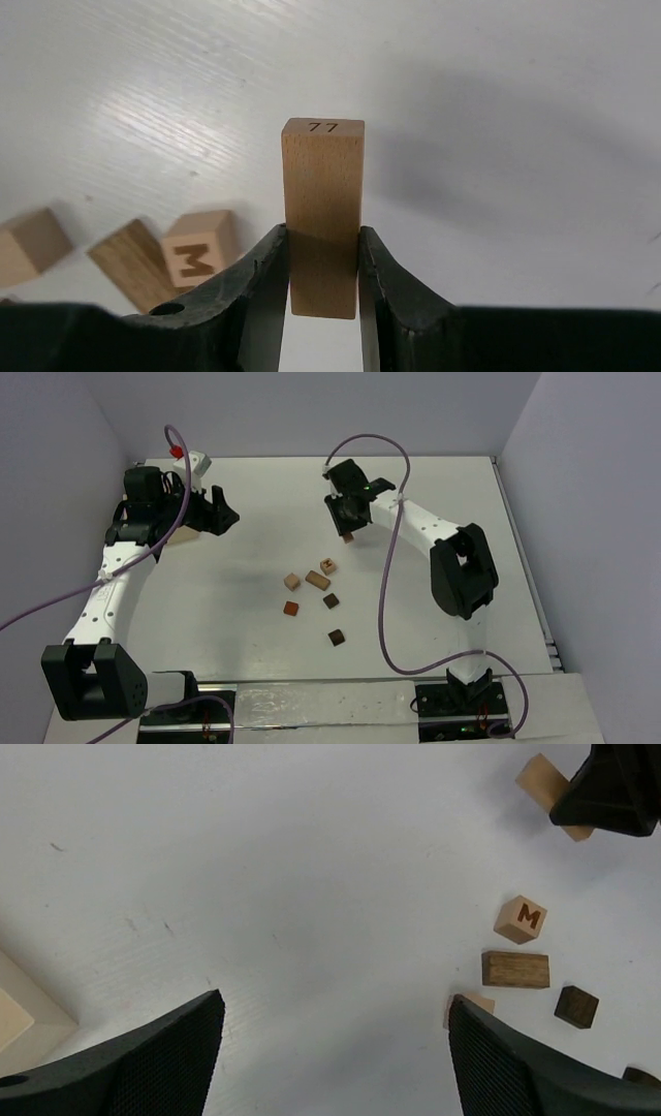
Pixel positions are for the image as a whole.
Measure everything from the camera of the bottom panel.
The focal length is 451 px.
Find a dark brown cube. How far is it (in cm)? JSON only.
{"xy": [577, 1007], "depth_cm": 40.3}
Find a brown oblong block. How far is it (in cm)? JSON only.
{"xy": [515, 969], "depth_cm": 39.8}
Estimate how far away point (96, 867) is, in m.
0.364
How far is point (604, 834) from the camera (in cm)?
46.7
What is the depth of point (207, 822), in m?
0.389
